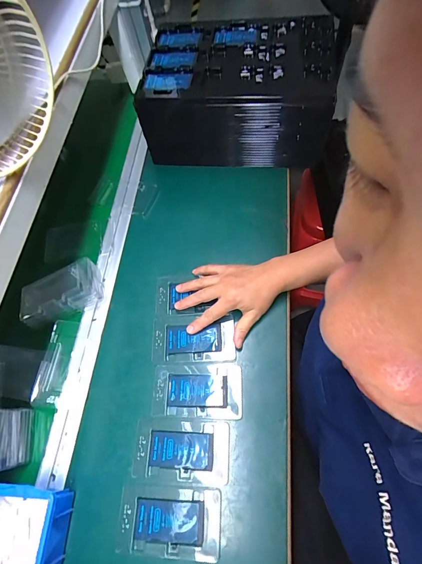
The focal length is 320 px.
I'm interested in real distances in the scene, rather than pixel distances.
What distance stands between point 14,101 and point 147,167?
301 millimetres

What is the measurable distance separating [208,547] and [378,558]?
0.241m

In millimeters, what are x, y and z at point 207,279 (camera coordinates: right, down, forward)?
(-5, -4, 512)

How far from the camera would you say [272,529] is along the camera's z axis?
0.392m

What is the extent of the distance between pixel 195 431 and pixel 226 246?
0.316 m

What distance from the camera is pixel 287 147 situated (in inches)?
23.04

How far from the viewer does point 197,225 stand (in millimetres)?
614

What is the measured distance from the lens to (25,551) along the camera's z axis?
0.389m

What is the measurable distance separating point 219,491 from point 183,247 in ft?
1.262

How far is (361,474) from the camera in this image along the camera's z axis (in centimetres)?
25.4

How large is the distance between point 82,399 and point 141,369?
0.102 metres

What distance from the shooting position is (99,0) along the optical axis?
0.566 m

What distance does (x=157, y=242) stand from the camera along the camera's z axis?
0.596 metres

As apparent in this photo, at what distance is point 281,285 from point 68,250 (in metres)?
0.399

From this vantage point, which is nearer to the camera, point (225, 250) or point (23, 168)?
point (23, 168)

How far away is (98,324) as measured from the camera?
0.537 metres

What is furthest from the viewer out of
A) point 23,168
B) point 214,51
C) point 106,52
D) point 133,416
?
point 106,52

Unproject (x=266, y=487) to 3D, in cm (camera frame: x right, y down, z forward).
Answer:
(7.2, 26.3, 41.1)

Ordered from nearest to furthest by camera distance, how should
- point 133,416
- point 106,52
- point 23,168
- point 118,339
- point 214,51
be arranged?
point 23,168 → point 133,416 → point 118,339 → point 214,51 → point 106,52

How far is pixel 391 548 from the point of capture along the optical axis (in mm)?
218

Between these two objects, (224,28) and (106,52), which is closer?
(224,28)

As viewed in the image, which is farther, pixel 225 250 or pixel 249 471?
pixel 225 250

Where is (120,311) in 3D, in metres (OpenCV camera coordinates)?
(-0.152, 0.049, 0.538)
